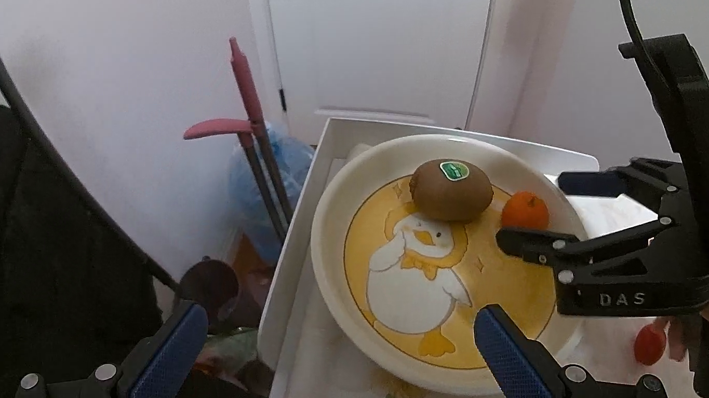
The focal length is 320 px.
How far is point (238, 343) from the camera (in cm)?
59.8
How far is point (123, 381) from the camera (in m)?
0.058
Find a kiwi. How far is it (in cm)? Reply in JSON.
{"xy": [449, 190], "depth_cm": 20.7}
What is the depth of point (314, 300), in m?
0.199
